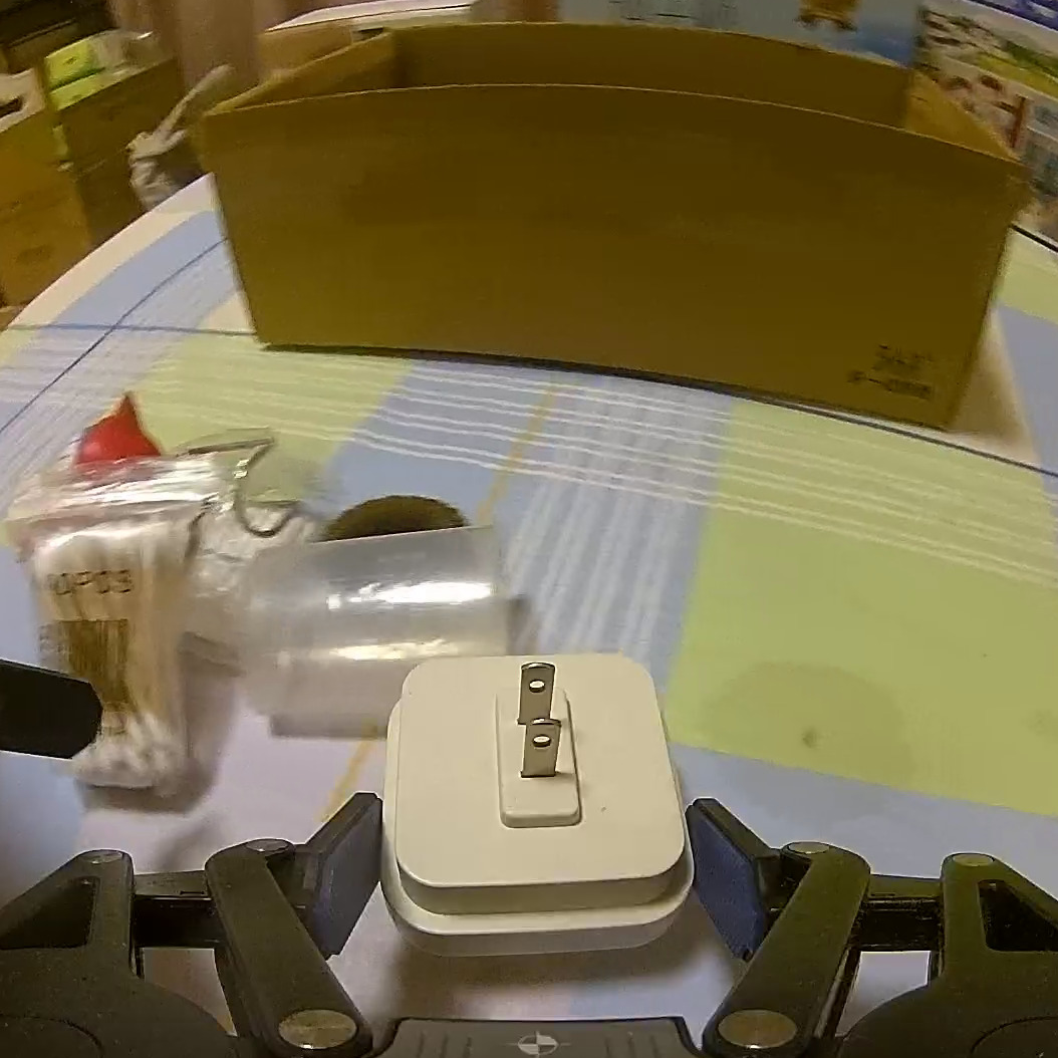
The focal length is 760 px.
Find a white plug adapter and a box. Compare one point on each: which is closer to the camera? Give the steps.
White plug adapter: at (535, 828), depth: about 12.1 cm
Box: at (747, 213), depth: about 23.4 cm
Compare the depths: 12.1 < 23.4
Closer: white plug adapter
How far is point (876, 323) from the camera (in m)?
0.26
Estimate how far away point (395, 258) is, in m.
0.28
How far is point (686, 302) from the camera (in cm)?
27.3
